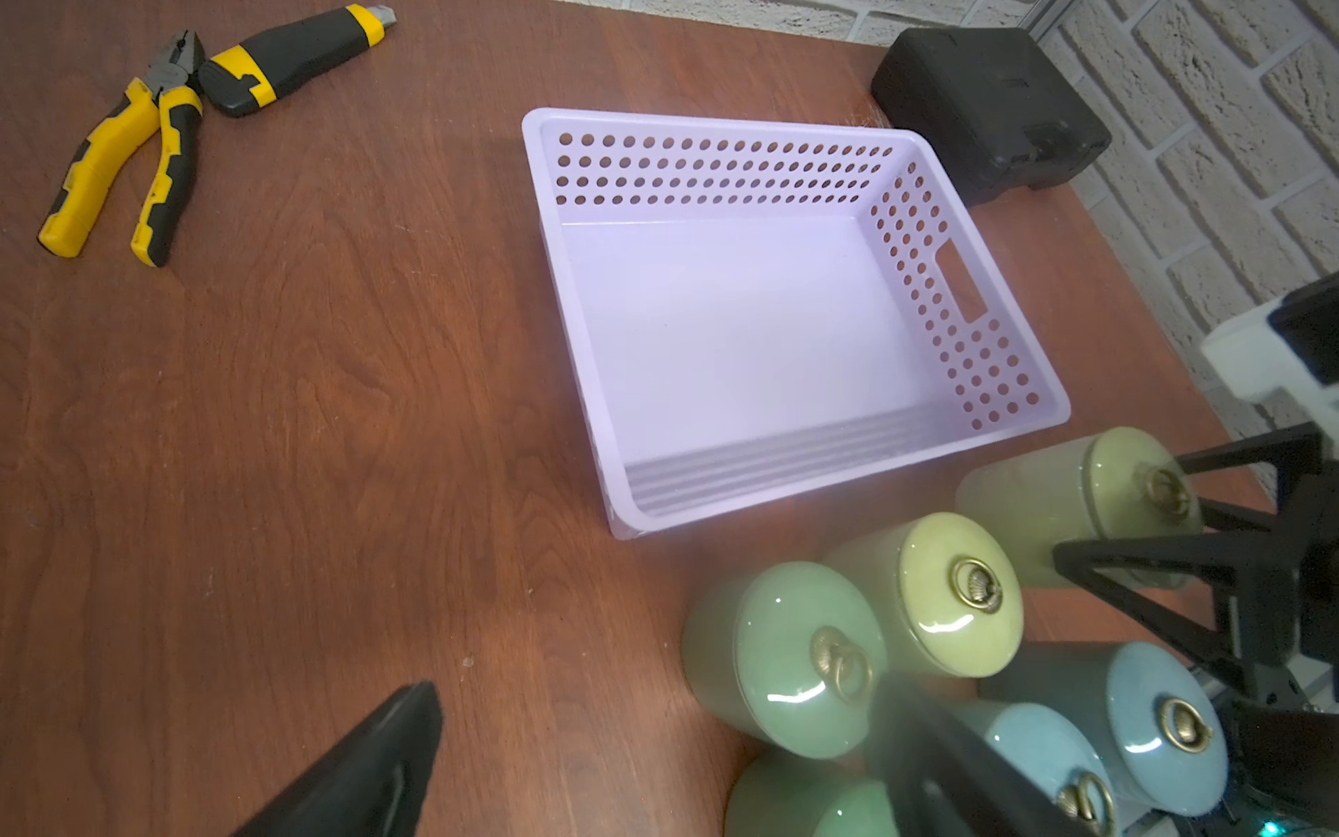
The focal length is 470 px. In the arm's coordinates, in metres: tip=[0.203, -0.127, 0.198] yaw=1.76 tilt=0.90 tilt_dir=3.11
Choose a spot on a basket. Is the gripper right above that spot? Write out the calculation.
Basket: at (802, 341)
Where the gripper would land: (571, 660)
Gap right in the image ~ 0.170 m
Gap up in the image ~ 0.221 m
Image right, in the arm's axes = (cos(yaw), sin(yaw)) = (cos(1.76), sin(1.76)) = (-0.188, 0.982)
Image up, in the arm's axes = (-sin(yaw), cos(yaw)) = (-0.982, -0.188)
Move = gap right * image right + gap up * image up = 0.170 * (-0.188, 0.982) + 0.221 * (-0.982, -0.188) = (-0.249, 0.125) m
Goal = tip + move = (0.203, -0.127) + (-0.249, 0.125) = (-0.046, -0.002) m
Distance to move = sqrt((-0.249)**2 + 0.125**2) = 0.279 m
Lined up (within 0.02 m)? 0.279 >= 0.02, so no
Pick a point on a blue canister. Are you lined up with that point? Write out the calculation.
Blue canister: at (1132, 699)
Where the gripper would land: (571, 660)
Gap right in the image ~ 0.289 m
Gap up in the image ~ -0.018 m
Image right, in the arm's axes = (cos(yaw), sin(yaw)) = (cos(1.76), sin(1.76)) = (-0.188, 0.982)
Image up, in the arm's axes = (-sin(yaw), cos(yaw)) = (-0.982, -0.188)
Move = gap right * image right + gap up * image up = 0.289 * (-0.188, 0.982) + (-0.018) * (-0.982, -0.188) = (-0.037, 0.287) m
Goal = tip + move = (0.203, -0.127) + (-0.037, 0.287) = (0.166, 0.160) m
Distance to move = sqrt((-0.037)**2 + 0.287**2) = 0.289 m
Lined up (within 0.02 m)? 0.289 >= 0.02, so no
